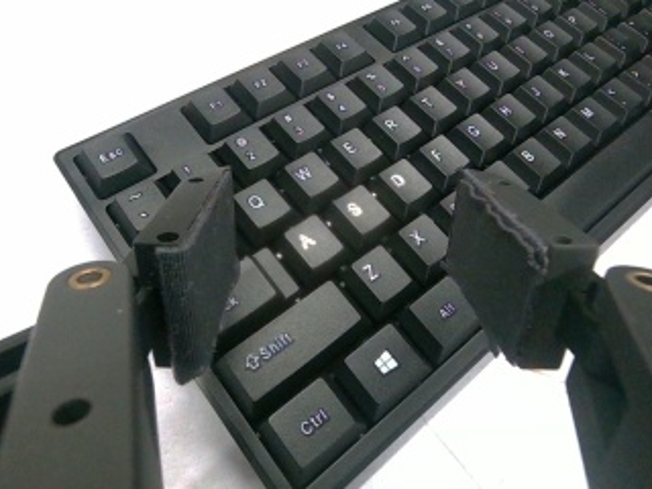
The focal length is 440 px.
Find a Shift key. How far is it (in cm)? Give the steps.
Pixel: (263, 369)
Edge pixels: (232, 393), (353, 306)
Apparent span = √((353 − 232)² + (393 − 306)²) = 149 px
Physical span ≈ 3.8 cm
Distance from the camera = focal length × physical span ÷ apparent span = 440 × 3.8 ÷ 149 = 11.2 cm
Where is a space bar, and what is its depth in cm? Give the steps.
Pixel: (626, 159)
Edge pixels: (599, 151), (631, 188)
Apparent span = √((631 − 599)² + (188 − 151)²) = 49 px
Physical span ≈ 1.7 cm
Distance from the camera = focal length × physical span ÷ apparent span = 440 × 1.7 ÷ 49 = 15.3 cm
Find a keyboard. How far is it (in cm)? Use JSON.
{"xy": [518, 88], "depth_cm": 17.0}
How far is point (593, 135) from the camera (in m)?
0.165
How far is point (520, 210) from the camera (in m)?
0.083
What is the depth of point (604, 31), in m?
0.198
